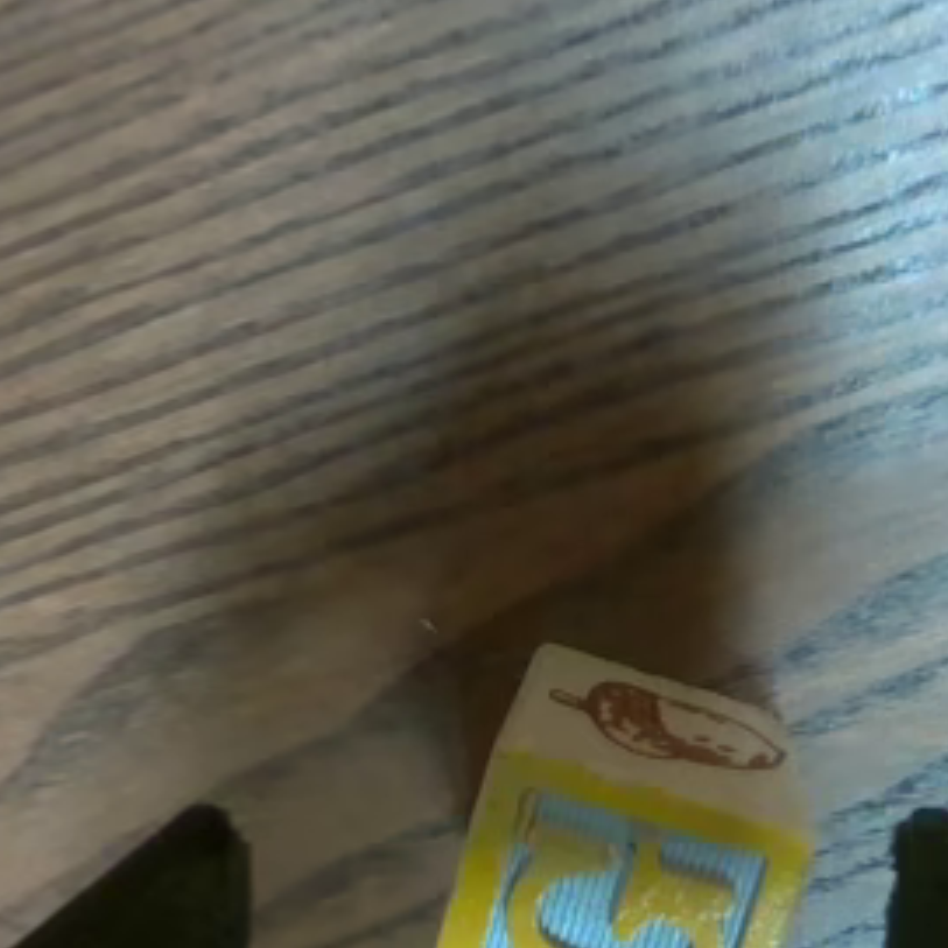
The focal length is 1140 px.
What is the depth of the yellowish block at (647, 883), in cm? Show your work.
True size ≈ 3.0 cm
Opposite edges: (469, 827), (786, 927)
Size in the image = √((786 − 469)² + (927 − 827)²) = 332 px
Depth = focal length × true size ÷ size in the image = 1140 × 3.0 ÷ 332 = 10.3 cm
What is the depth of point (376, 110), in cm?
12.5
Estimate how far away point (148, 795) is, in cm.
14.1
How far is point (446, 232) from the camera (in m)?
0.126
